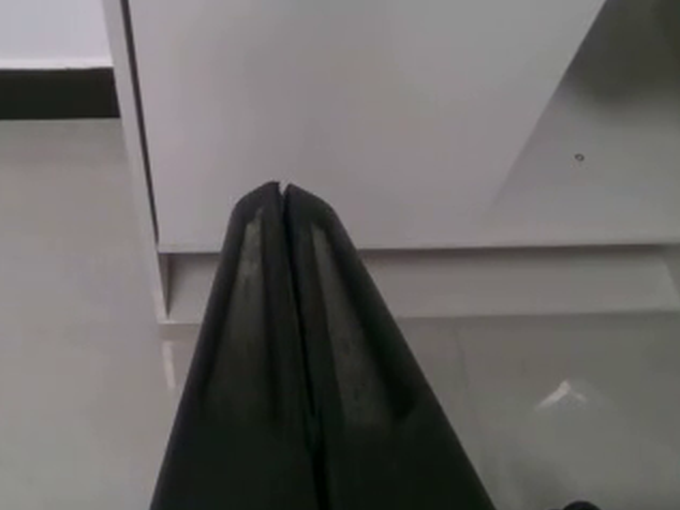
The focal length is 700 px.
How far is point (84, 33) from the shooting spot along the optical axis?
0.56m

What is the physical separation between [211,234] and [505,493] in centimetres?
29.0

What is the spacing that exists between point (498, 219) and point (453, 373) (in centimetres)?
14.3

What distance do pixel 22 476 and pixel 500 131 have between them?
39.2cm

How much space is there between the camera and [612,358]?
606mm

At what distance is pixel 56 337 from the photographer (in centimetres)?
53.0

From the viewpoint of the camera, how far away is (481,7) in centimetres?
32.2

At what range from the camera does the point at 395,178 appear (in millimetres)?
420

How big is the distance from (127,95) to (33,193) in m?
0.31

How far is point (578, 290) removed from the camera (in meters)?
0.62

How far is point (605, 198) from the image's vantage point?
0.52 m

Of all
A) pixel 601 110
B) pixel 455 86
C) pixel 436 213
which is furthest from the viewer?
pixel 601 110

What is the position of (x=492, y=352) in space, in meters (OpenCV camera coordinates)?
(0.117, 0.078, 0.591)

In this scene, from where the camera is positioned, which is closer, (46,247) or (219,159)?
(219,159)

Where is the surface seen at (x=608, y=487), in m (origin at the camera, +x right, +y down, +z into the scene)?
(0.190, 0.169, 0.552)

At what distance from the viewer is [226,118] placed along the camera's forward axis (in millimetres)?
355

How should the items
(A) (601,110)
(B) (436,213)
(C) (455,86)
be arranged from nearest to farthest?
1. (C) (455,86)
2. (B) (436,213)
3. (A) (601,110)

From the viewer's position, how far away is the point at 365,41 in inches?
12.89

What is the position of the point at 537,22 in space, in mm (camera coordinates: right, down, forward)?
(87, -106, 335)

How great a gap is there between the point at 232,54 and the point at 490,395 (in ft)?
1.19

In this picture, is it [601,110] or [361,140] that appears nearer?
[361,140]

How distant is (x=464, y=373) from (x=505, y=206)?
14.8 cm
